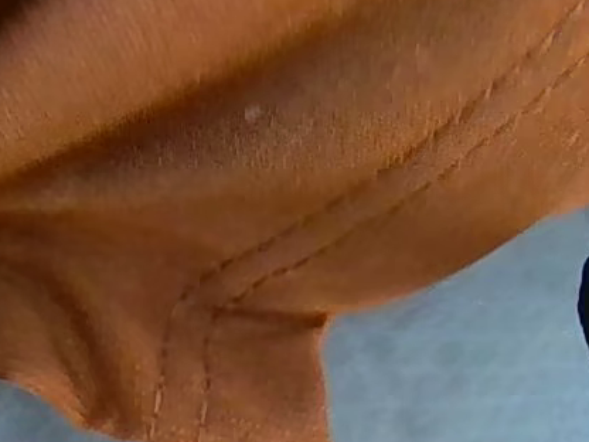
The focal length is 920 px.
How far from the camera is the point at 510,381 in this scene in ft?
0.58

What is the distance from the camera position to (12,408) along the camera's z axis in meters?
0.12

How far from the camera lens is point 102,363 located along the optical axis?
0.351 ft

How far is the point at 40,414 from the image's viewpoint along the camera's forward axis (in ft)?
0.40

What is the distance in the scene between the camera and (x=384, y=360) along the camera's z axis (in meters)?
0.16

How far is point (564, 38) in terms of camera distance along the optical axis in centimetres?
9.8

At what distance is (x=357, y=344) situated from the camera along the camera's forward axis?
0.496ft
